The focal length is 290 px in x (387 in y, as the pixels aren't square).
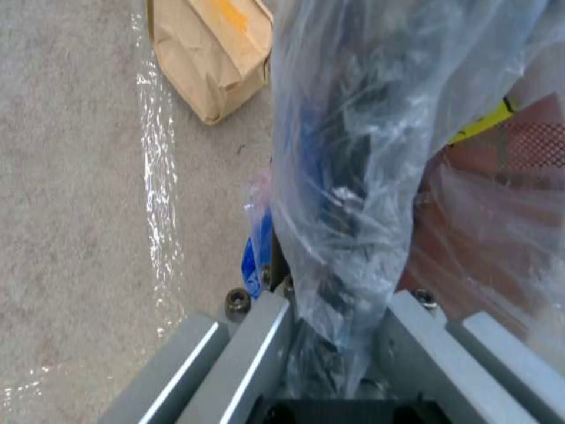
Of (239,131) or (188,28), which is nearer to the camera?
(188,28)

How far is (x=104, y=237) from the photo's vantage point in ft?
1.208

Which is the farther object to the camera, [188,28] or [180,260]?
[180,260]

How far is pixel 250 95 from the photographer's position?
37.9cm

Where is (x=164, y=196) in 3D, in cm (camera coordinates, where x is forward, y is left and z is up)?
(38.2, 15.7, 1.4)

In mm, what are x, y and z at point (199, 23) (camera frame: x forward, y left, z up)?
(317, 92, 155)

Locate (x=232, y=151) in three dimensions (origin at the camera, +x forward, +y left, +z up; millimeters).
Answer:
(399, 69, 62)

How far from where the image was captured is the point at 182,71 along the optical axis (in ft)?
1.170

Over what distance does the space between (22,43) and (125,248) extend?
21.6 cm

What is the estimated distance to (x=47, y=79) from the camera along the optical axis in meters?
0.349

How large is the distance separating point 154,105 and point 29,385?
12.00 inches

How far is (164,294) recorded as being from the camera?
1.270ft

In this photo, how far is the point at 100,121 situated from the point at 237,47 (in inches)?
7.59

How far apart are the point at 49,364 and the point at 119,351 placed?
0.080m

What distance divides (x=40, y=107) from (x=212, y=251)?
246 mm

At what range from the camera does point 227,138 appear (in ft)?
1.304

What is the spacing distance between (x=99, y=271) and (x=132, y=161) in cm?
11.4

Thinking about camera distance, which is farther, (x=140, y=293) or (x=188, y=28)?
(x=140, y=293)

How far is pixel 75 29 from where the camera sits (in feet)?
1.158

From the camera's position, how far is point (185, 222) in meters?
0.390

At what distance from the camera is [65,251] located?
35.9 centimetres
